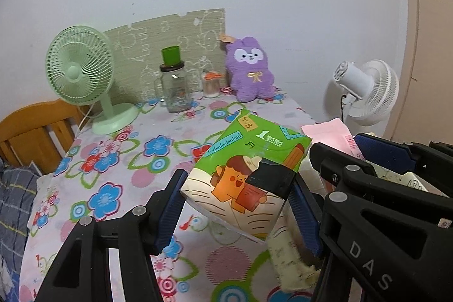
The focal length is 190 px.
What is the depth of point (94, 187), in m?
0.31
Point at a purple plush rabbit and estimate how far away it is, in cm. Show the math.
Position in the image: (250, 70)
Endpoints: (228, 75), (268, 65)
Size in pixels = sqrt((268 - 228)^2 + (75 - 65)^2) = 41 px
True size: about 12.7 cm
Depth = focal length * true size / size in pixels = 190 * 12.7 / 41 = 58.9 cm
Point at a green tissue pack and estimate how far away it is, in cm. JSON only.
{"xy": [250, 158], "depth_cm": 10.5}
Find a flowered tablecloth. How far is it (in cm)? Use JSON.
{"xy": [114, 164], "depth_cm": 37.3}
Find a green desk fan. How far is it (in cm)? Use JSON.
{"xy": [83, 73], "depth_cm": 34.8}
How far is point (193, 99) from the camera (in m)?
0.63
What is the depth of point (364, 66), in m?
0.68
